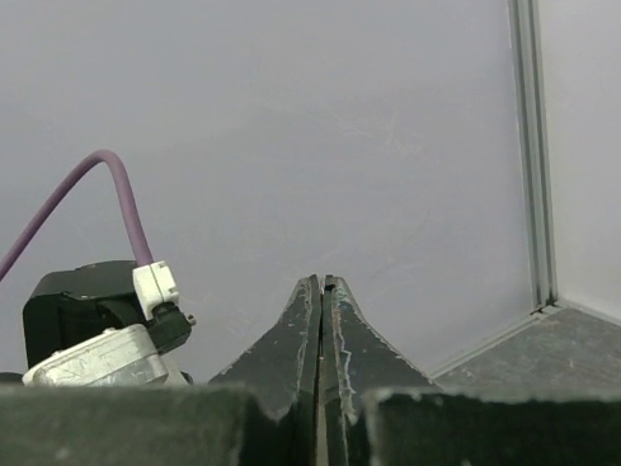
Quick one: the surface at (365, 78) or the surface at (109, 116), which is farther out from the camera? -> The surface at (365, 78)
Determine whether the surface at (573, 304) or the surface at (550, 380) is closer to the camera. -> The surface at (550, 380)
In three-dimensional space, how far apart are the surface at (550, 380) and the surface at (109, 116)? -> ~633 mm
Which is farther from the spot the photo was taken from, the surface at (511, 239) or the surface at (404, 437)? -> The surface at (511, 239)
